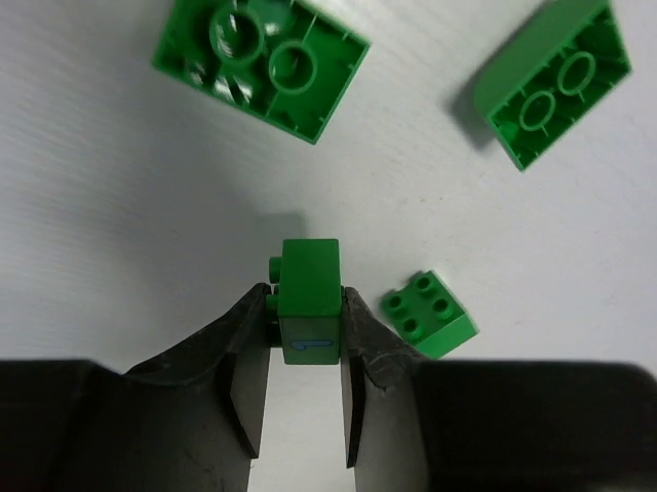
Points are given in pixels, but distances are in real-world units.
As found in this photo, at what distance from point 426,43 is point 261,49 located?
63 mm

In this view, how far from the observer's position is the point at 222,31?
0.099 meters

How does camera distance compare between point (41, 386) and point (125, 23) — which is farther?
point (125, 23)

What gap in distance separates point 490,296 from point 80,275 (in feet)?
0.652

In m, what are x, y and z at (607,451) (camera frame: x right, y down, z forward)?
(0.021, 0.015, 0.029)

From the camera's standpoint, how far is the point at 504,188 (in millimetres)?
181

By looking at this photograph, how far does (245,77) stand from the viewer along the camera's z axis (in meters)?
0.108

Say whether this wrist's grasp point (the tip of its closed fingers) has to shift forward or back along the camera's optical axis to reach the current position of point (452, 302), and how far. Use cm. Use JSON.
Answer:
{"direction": "forward", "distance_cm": 2.9}

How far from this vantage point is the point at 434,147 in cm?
15.8

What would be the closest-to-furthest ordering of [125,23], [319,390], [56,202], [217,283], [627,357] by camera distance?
[125,23] → [56,202] → [217,283] → [319,390] → [627,357]

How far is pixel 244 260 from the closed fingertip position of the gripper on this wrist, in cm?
3.2

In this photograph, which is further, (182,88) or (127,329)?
(127,329)

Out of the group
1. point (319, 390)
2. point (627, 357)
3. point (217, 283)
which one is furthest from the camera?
point (627, 357)

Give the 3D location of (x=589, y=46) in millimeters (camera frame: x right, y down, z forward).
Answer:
(88, -67, 131)

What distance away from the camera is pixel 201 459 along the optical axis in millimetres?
65

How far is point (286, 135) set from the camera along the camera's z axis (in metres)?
0.139

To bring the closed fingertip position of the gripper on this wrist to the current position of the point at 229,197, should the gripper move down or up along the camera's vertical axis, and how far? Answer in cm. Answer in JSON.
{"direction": "up", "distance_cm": 3.6}

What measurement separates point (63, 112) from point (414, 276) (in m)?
0.154

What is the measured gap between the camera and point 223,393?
72mm

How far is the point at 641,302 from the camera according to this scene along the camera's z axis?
0.910 ft

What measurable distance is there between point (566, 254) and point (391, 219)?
4.61 inches

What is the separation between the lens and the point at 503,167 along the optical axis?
174 millimetres

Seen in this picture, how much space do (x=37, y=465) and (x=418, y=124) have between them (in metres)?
0.148

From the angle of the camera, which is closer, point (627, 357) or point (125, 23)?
point (125, 23)

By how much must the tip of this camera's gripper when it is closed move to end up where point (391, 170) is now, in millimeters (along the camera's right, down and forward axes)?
(33, -48, 9)

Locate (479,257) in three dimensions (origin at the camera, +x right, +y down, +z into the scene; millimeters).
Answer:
(80, 4, 203)

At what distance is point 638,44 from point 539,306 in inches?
5.68
